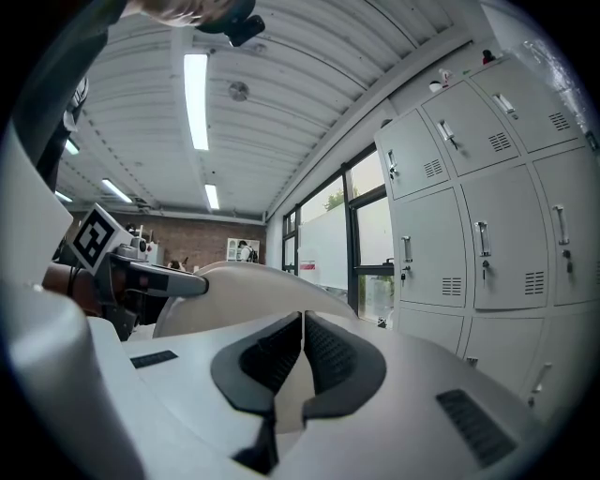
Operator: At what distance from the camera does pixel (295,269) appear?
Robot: Approx. 3.3 metres.
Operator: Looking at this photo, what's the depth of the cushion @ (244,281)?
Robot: Approx. 0.2 metres.
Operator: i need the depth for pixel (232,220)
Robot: Approx. 4.3 metres.
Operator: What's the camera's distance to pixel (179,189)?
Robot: Approx. 2.8 metres.
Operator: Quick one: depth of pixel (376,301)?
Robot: Approx. 1.5 metres.
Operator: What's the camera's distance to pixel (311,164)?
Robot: Approx. 2.2 metres.
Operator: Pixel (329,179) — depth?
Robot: Approx. 2.4 metres.
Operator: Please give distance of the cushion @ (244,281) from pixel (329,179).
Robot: Approx. 2.6 metres.
